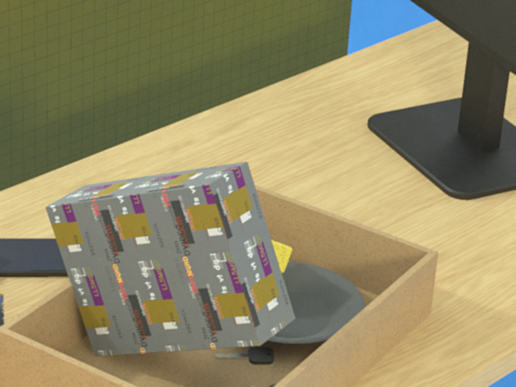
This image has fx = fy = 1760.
Question: Range to the box near (172,262)?
Answer: 1.62 m.

Question: What's the as-the-crow-flies distance from the box near (172,262) to the key near (251,355)?
Answer: 0.16 m.

Question: Which is closer to the camera if you compare pixel (103,205) and pixel (381,22)?
Answer: Pixel (103,205).

Question: Find the distance between pixel (485,100) and the camera.
Answer: 2.10 m.

Question: the depth at the key near (251,355)?
Answer: 1.73 m.

Question: Tell me the depth offset from pixel (289,218) to pixel (438,57).
Answer: 0.51 m.

Question: Depth-wise, which is further back, pixel (513,65) or pixel (206,331)?
Answer: Pixel (513,65).

Question: Judging from the image, how far is pixel (103,205) from pixel (206,331)?
Answer: 0.15 m.

